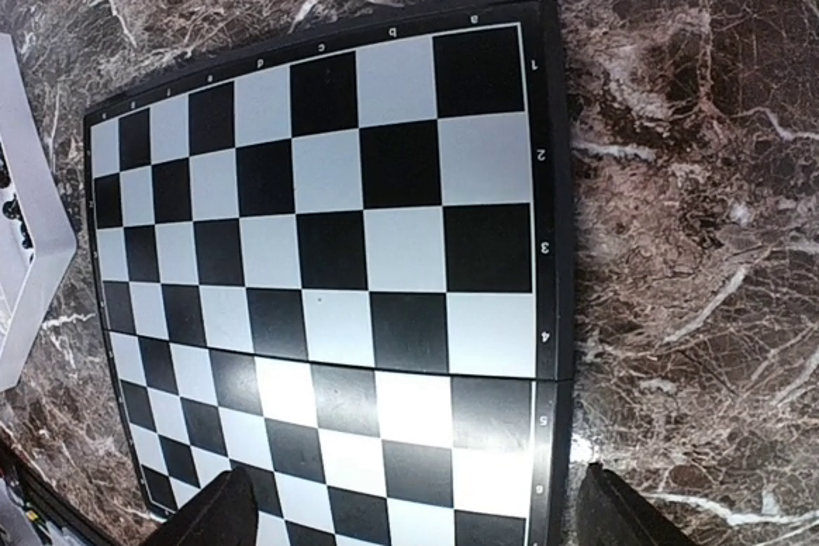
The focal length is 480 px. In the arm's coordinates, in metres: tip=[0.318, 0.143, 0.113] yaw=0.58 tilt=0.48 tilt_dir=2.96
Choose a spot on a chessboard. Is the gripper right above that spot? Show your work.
Chessboard: pixel (329, 211)
Spot straight below the gripper: (498, 370)
Offset right in the picture ~ -0.069 m
Offset up in the picture ~ 0.057 m
Picture right, in the arm's axes = (cos(yaw), sin(yaw)) = (cos(0.58), sin(0.58)) = (0.836, 0.548)
Picture up, in the arm's axes = (-sin(yaw), cos(yaw)) = (-0.548, 0.836)
Move = offset right * picture right + offset up * picture up = -0.069 * (0.836, 0.548) + 0.057 * (-0.548, 0.836) = (-0.089, 0.010) m
Goal = tip + move = (0.318, 0.143) + (-0.089, 0.010) = (0.229, 0.153) m
Length of the move = sqrt((-0.089)**2 + 0.010**2) = 0.090 m
Lined up (within 0.02 m)? 0.090 >= 0.02, so no
